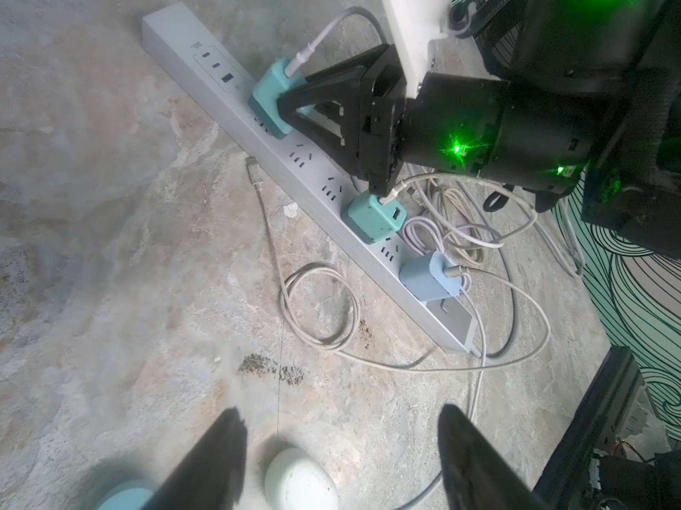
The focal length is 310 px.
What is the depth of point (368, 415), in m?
0.291
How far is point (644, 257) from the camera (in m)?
0.568
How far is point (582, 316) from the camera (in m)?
0.556
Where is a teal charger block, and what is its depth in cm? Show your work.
Pixel: (371, 218)
Opposite edges: (356, 197), (393, 234)
Size in pixels = sqrt((393 - 356)**2 + (234 - 197)**2) = 52 px
Real size ~ 4.5 cm
Depth = focal length * real size / size in pixels = 310 * 4.5 / 52 = 26.8 cm
